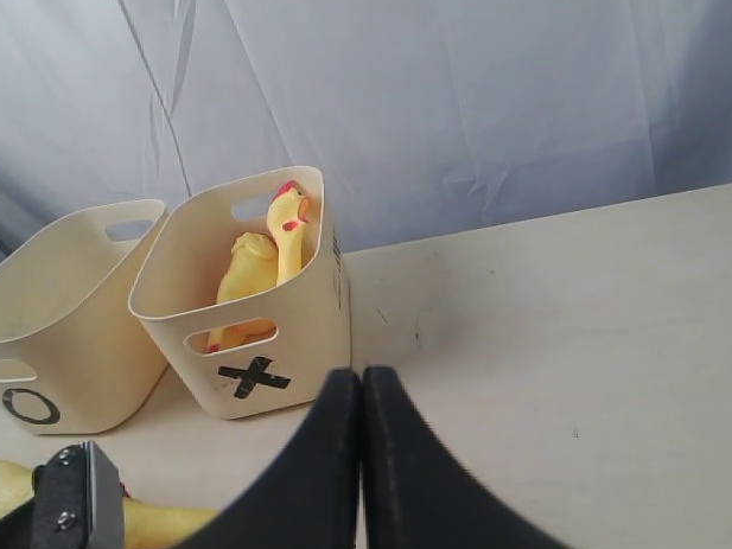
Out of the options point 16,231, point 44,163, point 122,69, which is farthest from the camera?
point 16,231

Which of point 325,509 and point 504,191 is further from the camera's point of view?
point 504,191

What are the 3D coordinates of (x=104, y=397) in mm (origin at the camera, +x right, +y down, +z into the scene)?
(-257, 121, 583)

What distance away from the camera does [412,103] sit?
0.771 metres

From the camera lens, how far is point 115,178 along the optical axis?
0.920 meters

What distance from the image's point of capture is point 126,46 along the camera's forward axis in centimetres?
77.3

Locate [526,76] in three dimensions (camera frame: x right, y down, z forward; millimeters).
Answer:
(201, -249, 731)

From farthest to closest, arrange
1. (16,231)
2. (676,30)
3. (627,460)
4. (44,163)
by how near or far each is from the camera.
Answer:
1. (16,231)
2. (44,163)
3. (676,30)
4. (627,460)

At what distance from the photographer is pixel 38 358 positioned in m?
0.529

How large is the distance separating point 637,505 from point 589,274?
0.863 feet

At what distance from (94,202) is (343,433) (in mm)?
988

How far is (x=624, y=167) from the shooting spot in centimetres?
79.3

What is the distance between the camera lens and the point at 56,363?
53.8 cm

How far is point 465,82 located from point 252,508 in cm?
74.1

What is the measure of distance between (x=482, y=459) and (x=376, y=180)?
19.20 inches

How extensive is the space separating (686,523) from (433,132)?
55.2 cm

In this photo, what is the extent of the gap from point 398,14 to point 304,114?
18.4 centimetres

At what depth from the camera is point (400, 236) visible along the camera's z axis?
913 mm

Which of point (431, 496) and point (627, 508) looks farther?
point (627, 508)

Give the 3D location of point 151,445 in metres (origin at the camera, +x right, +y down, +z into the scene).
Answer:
(-0.208, 0.165, 0.574)

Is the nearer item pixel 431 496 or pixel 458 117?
pixel 431 496

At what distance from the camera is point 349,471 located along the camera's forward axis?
0.279ft

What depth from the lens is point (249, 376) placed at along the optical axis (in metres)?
0.524
